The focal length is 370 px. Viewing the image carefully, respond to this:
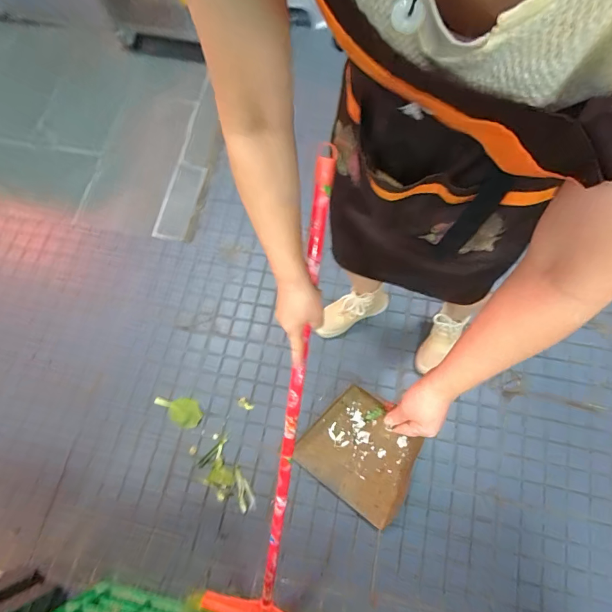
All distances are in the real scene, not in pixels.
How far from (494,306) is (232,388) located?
36.97 inches

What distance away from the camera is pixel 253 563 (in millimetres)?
981

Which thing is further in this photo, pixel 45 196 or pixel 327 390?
pixel 45 196

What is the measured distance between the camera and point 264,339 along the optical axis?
122.3 centimetres

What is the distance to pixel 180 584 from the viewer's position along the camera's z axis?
974mm

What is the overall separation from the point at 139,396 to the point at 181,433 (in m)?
0.187

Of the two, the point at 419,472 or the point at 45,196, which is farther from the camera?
the point at 45,196

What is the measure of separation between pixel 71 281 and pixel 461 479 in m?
1.427

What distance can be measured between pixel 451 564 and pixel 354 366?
57.9 cm

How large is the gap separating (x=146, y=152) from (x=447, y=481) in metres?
1.610

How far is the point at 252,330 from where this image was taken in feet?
4.083

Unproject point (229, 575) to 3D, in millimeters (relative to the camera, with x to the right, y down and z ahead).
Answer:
(-203, 711, 978)

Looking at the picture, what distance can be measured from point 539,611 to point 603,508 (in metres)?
0.323

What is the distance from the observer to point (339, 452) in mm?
1083

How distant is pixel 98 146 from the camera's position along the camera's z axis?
4.871 feet

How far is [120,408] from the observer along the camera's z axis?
116.8 cm

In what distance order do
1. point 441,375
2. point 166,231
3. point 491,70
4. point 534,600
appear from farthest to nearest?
point 166,231, point 534,600, point 441,375, point 491,70

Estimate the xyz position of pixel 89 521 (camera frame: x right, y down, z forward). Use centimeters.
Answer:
(-61.3, 61.0, 105.4)

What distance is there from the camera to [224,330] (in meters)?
1.260

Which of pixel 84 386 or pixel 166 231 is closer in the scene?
pixel 84 386

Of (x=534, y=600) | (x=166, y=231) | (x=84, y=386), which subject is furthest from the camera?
(x=166, y=231)

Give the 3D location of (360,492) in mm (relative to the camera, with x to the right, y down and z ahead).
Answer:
(154, 523, 1041)

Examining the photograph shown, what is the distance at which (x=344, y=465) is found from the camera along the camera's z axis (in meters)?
1.070
